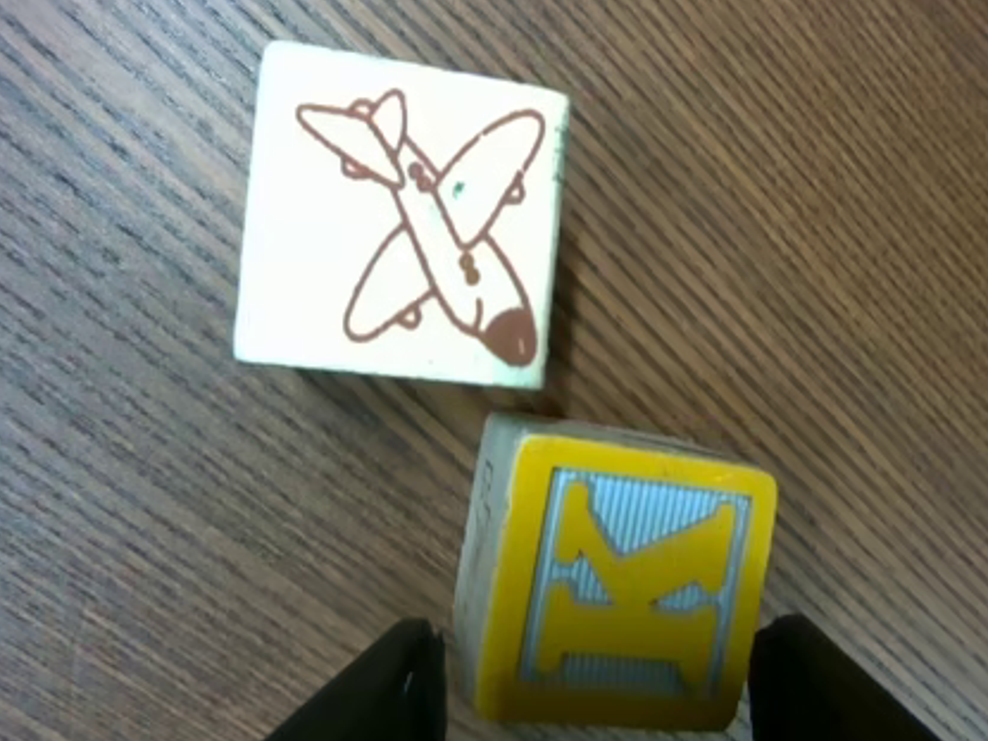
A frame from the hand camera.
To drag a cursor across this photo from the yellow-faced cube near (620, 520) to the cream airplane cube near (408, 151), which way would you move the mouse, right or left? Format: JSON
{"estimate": "left"}
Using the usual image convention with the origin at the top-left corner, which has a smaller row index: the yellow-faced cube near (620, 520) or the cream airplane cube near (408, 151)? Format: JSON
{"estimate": "the cream airplane cube"}
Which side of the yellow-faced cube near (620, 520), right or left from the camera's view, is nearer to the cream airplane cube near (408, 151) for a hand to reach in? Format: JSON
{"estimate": "left"}
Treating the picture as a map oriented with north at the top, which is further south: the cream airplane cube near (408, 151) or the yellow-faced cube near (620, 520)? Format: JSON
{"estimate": "the yellow-faced cube"}
